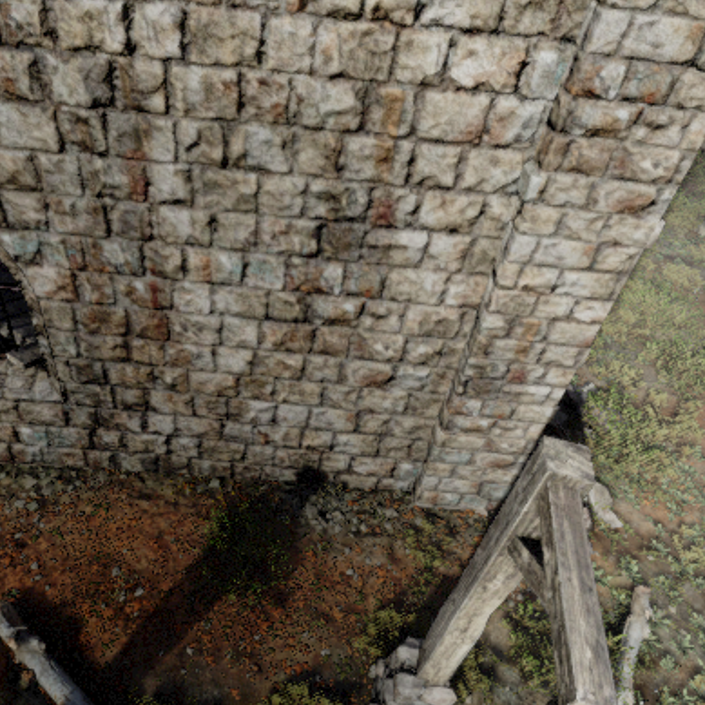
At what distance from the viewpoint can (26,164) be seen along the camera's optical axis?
5480 millimetres

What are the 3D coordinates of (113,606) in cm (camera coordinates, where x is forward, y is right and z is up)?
(731, -315, -330)

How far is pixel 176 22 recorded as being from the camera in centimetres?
472

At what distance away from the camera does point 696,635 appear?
27.0 feet

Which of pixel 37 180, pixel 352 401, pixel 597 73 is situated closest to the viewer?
pixel 597 73

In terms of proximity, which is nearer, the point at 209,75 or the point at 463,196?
the point at 209,75

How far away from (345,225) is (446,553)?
16.6 feet

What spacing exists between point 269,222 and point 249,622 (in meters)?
5.04

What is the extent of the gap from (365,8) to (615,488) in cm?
818

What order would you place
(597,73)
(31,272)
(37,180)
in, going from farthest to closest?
(31,272), (37,180), (597,73)

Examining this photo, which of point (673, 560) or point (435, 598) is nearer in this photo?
point (435, 598)

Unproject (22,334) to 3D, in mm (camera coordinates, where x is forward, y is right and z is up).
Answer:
(8045, -4889, 270)

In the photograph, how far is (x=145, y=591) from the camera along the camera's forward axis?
7515 millimetres

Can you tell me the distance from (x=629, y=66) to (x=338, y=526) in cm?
658

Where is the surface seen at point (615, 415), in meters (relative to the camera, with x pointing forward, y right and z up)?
(10.15, 4.24, -1.03)

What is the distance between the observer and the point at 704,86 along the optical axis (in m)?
5.08

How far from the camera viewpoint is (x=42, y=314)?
6776mm

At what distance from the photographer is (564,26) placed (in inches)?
195

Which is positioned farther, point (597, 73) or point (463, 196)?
point (463, 196)

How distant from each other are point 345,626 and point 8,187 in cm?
657

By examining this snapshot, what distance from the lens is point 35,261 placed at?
20.6ft

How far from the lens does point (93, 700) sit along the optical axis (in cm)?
653

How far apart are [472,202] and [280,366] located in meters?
3.11
